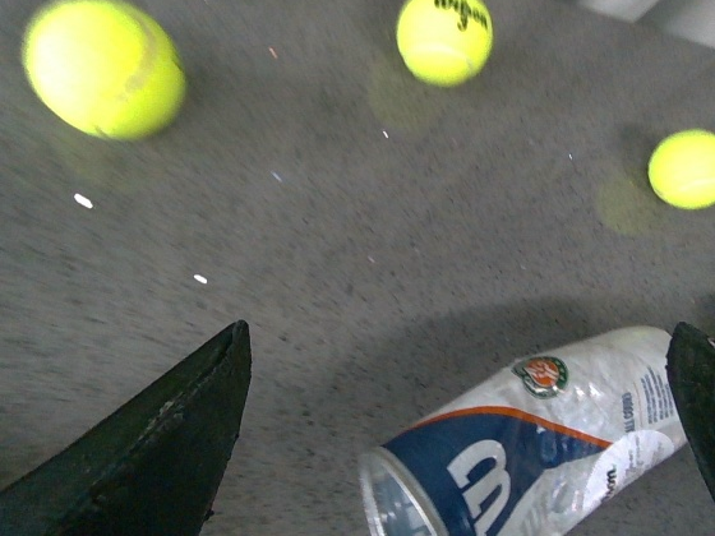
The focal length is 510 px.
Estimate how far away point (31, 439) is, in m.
0.221
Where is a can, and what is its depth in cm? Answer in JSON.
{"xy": [524, 456], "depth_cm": 23.2}
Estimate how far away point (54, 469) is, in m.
0.064
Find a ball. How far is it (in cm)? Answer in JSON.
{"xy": [100, 63], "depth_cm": 23.9}
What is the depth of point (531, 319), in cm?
35.7
